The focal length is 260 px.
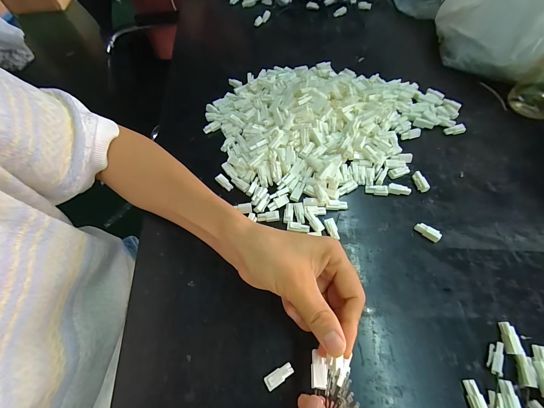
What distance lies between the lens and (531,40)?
35.4 centimetres

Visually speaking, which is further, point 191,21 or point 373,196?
point 191,21

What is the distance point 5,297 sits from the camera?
0.186 metres

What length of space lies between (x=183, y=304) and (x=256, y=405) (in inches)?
4.29

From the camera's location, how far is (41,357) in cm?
20.7

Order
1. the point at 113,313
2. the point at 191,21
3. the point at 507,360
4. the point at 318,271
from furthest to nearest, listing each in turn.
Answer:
the point at 191,21 → the point at 113,313 → the point at 507,360 → the point at 318,271

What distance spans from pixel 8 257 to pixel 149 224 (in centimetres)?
12.0

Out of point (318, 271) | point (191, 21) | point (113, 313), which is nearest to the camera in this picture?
point (318, 271)

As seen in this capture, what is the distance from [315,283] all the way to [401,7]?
594 millimetres

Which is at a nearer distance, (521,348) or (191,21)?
(521,348)

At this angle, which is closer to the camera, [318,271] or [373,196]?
[318,271]

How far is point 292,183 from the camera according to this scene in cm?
30.9

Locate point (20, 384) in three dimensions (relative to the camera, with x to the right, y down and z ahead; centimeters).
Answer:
(-18.0, 12.9, 18.5)

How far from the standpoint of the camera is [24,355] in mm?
197

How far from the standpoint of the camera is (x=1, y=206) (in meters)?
0.189

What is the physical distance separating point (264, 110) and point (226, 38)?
503 mm

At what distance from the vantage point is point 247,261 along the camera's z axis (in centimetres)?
20.2

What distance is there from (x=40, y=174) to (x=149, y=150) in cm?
9.8

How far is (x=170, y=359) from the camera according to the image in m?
0.231

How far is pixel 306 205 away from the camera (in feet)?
0.975

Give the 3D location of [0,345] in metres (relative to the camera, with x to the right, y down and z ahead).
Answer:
(-0.192, 0.100, 0.183)

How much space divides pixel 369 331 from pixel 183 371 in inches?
6.69

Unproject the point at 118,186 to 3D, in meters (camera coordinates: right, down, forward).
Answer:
(-0.172, -0.020, 0.289)
